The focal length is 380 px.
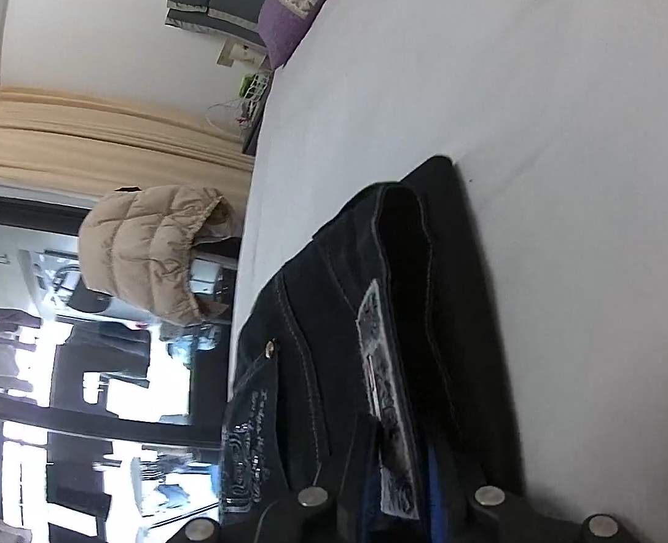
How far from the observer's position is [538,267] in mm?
111

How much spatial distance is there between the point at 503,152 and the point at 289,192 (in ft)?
1.126

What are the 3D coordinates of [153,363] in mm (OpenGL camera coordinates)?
(-1351, -616, -2501)

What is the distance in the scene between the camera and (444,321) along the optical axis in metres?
0.124

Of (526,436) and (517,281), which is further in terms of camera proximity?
(517,281)

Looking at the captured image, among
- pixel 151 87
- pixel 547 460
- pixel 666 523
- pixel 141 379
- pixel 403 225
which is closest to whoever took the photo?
pixel 666 523

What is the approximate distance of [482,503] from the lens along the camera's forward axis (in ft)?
0.209

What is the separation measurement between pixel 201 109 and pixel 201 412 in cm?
162.4

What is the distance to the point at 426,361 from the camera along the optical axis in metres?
0.117

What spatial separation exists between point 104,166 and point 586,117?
1.882m

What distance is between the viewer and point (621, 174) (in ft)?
0.287

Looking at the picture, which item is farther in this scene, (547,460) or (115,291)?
(115,291)

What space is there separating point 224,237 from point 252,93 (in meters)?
0.790

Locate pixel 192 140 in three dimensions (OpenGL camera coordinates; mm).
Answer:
(-753, 693, -1800)

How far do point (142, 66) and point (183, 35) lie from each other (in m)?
0.290

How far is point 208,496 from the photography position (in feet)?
7.225

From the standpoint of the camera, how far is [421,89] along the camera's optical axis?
0.218m

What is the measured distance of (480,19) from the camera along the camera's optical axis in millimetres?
176

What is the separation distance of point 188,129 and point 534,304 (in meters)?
2.096

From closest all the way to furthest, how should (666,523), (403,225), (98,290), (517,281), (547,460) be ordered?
(666,523) < (547,460) < (517,281) < (403,225) < (98,290)

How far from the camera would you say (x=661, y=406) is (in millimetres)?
62

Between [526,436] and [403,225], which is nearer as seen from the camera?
[526,436]

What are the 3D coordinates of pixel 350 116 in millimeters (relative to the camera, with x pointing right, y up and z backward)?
(11, 143, -327)
